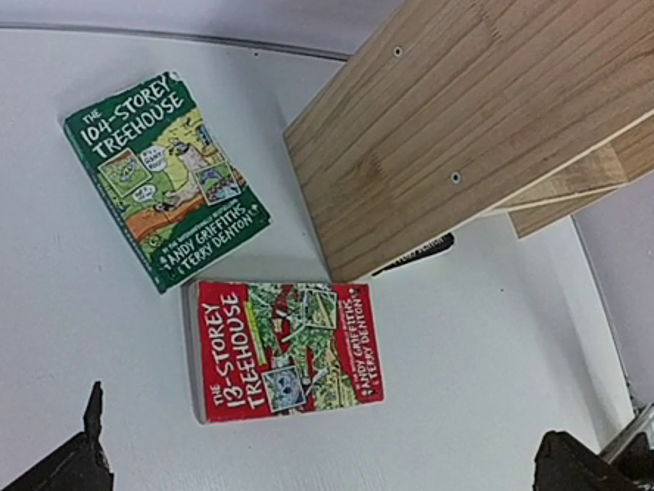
Point (192, 409) appears at a camera distance of 42.7 cm.
The straight-line distance between point (597, 136) and point (192, 409) is 39.5 cm.
The camera is separated from point (575, 478) by 7.9 cm.
Point (215, 108) appears at a camera distance of 55.8 cm.
Comparing point (475, 145) with point (628, 444), the nearer to the camera is point (475, 145).
